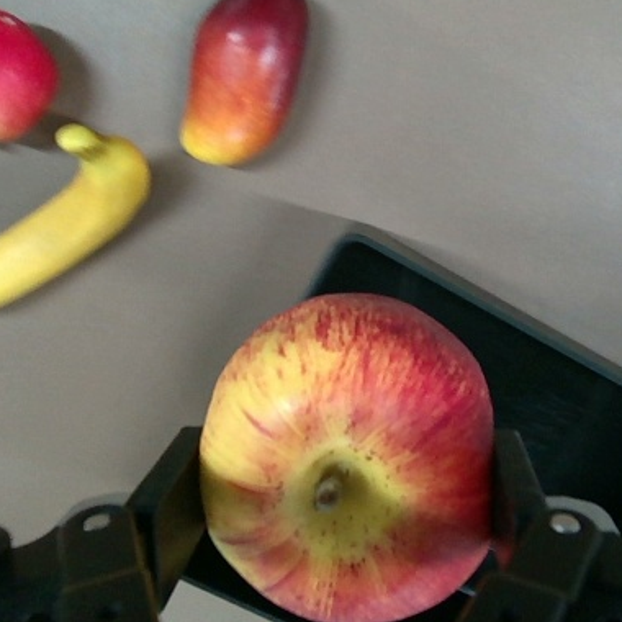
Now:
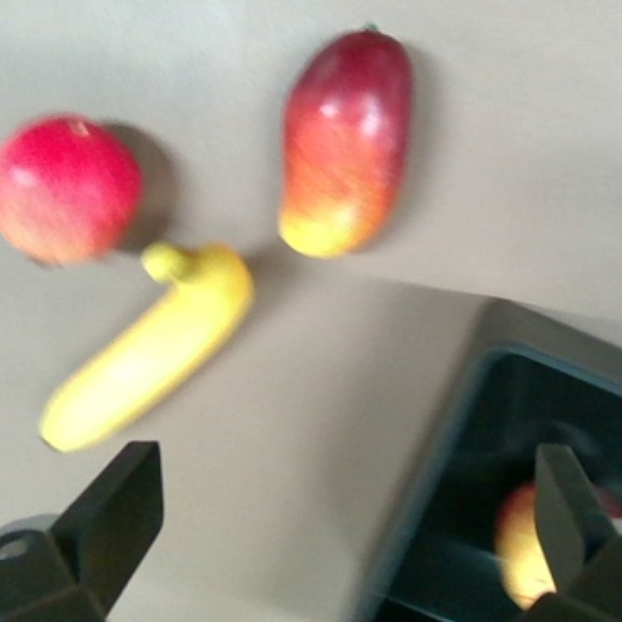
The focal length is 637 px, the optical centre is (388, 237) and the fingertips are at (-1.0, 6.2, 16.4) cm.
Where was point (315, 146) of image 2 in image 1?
[219, 64]
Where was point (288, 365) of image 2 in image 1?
[172, 264]
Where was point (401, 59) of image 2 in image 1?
[301, 6]
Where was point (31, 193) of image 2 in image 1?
out of view
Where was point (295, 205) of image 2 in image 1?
[196, 113]
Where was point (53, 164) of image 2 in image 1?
out of view
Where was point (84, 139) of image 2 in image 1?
[9, 29]
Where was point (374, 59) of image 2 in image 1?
[278, 1]
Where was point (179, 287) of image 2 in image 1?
[84, 170]
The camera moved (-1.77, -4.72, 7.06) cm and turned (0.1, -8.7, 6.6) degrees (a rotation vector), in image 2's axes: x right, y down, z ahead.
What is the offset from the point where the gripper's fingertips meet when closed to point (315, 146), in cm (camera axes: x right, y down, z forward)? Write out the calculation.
Same point in image 1: (219, 64)
Lens distortion: small
Corrected for the turn = (219, 64) rotated by (-0.1, 8.7, -6.6) degrees = (301, 85)
Shift in y = 85 − 146 = -61 px
Pixels from centre = 85 − 237 = -152 px
Depth = (focal length × move down − pixels from centre × move ahead) / shift = (637 × (-4.72) − (-152) × 7.06) / (-61) = (-3006.64 − (-1073.12)) / (-61) = -1933.52 / (-61) = 31.7 cm
Right of the camera = (x − centre x) × depth / focal length = (315 − 388) × 31.7 / 637 = -3.6 cm
Down from the camera = (y − centre y) × depth / focal length = (146 − 237) × 31.7 / 637 = -4.5 cm
Offset = (right, down, depth) − fingertips = (-3.6, -4.5, 31.7) − (-1.0, 6.2, 16.4) = (-2.6, -10.7, 15.3) cm
Would closing now pinch that exact spot? no
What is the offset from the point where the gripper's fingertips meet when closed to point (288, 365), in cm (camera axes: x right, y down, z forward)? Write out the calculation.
Same point in image 1: (172, 264)
Lens distortion: small
Corrected for the turn = (172, 264) rotated by (-0.1, 8.7, -6.6) degrees = (279, 282)
Shift in y = 282 − 365 = -83 px
Pixels from centre = 282 − 237 = 45 px
Depth = (focal length × move down − pixels from centre × move ahead) / shift = (637 × (-4.72) − 45 × 7.06) / (-83) = (-3006.64 − 317.7) / (-83) = -3324.34 / (-83) = 40.1 cm
Right of the camera = (x − centre x) × depth / focal length = (288 − 388) × 40.1 / 637 = -6.3 cm
Down from the camera = (y − centre y) × depth / focal length = (365 − 237) × 40.1 / 637 = 8.1 cm
Offset = (right, down, depth) − fingertips = (-6.3, 8.1, 40.1) − (-1.0, 6.2, 16.4) = (-5.3, 1.9, 23.7) cm
Would closing now pinch that exact spot? no
